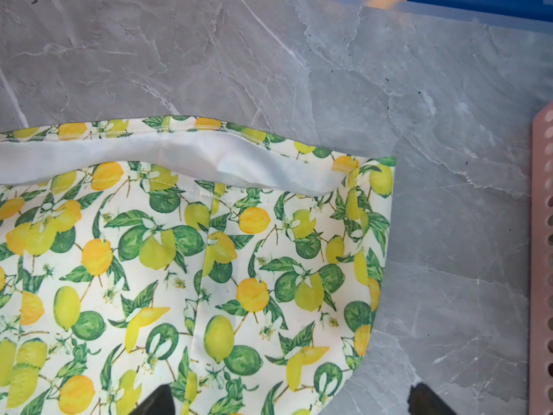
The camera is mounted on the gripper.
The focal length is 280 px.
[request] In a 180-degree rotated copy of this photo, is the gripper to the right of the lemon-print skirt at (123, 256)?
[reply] No.
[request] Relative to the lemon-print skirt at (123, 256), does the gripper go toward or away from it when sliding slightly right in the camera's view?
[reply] Away from.
